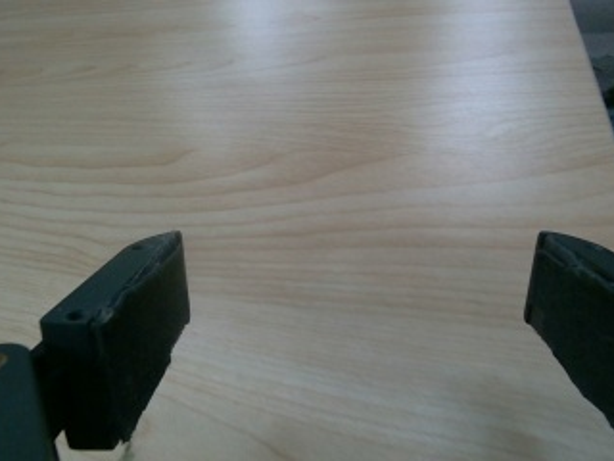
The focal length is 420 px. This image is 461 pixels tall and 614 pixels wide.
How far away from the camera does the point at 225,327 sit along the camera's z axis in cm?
14.7

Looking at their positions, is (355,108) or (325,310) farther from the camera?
(355,108)

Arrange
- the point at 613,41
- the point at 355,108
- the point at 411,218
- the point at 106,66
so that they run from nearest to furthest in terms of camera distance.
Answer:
the point at 411,218, the point at 355,108, the point at 106,66, the point at 613,41

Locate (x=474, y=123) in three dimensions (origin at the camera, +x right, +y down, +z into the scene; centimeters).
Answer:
(8.0, -5.1, 19.6)

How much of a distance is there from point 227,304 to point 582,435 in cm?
11.4

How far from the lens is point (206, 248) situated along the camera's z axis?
17.4 centimetres

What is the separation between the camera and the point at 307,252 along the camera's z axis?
6.38 inches

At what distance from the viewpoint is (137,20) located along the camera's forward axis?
37.8 centimetres

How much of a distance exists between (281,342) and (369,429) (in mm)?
39

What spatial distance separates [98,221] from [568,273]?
19.0cm

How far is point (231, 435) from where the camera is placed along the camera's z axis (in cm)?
12.2

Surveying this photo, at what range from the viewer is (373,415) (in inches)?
4.63

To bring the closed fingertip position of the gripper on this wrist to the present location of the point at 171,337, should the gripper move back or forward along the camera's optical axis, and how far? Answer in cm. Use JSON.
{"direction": "back", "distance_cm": 2.4}

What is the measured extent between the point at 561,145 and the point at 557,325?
0.126 meters

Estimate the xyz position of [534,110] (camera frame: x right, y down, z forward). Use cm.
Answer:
(10.9, -5.8, 19.5)

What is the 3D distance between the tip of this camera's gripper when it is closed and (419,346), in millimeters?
41

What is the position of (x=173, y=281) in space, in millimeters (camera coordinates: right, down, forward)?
(-28, 11, 90)

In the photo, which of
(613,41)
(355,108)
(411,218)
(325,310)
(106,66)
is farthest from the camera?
(613,41)

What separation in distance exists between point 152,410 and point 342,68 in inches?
8.23

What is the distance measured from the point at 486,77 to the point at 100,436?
231mm

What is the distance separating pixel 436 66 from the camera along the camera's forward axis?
23.7 centimetres

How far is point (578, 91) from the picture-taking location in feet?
0.651

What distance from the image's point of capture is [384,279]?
148 millimetres

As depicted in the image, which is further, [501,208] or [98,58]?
[98,58]

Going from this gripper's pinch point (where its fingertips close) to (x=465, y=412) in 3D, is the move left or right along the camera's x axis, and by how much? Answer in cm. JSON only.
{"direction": "right", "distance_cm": 3.1}

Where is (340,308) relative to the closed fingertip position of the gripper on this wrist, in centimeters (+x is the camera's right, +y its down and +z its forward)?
(-0.2, 2.0, 3.1)

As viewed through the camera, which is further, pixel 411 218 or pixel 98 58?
pixel 98 58
